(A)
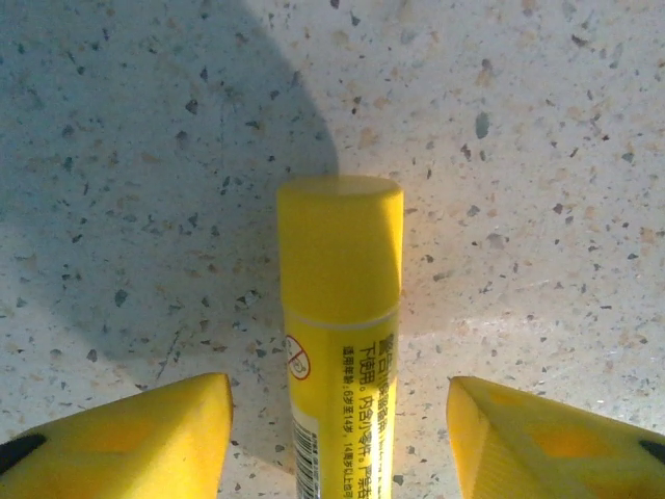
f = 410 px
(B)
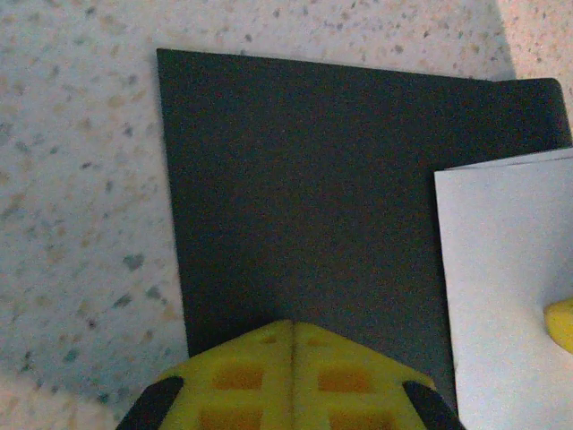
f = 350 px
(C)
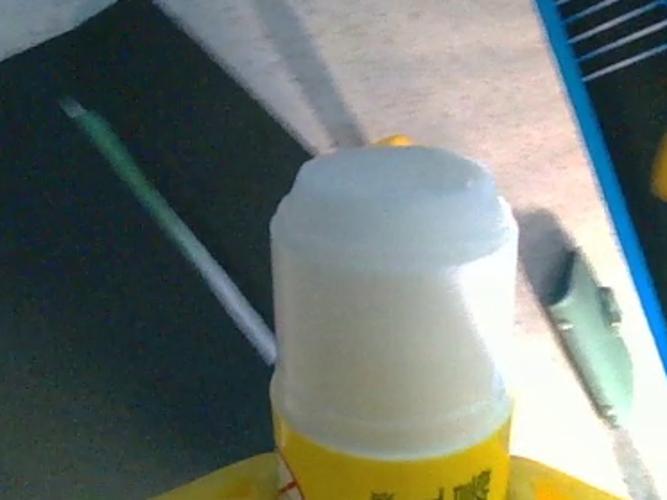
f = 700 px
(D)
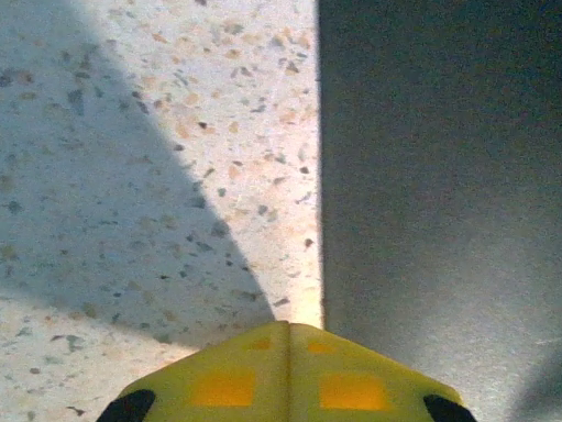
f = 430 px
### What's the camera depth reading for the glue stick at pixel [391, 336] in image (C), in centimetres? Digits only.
5.7

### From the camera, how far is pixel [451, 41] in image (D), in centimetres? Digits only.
8.7

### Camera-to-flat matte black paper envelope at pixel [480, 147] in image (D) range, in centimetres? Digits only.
9.5

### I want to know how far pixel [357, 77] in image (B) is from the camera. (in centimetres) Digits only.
10.8

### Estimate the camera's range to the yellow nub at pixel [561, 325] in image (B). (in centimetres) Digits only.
13.4

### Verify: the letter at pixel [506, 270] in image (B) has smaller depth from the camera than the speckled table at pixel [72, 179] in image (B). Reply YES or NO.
NO

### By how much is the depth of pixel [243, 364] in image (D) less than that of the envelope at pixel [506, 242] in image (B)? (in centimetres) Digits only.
5.9

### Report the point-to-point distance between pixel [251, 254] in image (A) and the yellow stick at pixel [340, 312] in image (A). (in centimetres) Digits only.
3.1

